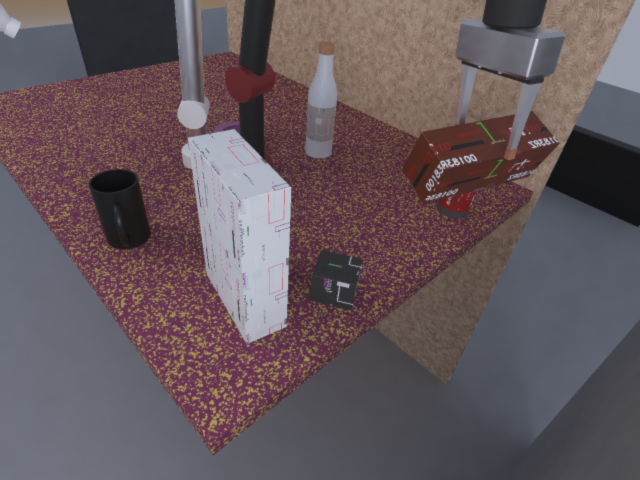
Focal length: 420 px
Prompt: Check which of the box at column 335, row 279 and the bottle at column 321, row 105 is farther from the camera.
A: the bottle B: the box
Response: A

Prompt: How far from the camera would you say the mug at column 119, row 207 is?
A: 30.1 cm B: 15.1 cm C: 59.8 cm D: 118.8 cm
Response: C

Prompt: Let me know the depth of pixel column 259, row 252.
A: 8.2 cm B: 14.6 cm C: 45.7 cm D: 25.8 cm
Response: C

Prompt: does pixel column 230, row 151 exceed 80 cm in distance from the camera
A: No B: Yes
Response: A

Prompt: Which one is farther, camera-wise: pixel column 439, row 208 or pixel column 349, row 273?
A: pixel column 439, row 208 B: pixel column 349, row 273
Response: A

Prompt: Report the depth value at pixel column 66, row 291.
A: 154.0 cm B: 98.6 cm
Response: A

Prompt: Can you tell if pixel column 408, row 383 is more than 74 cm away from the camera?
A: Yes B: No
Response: A

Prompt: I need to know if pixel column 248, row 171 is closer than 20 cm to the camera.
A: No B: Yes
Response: A

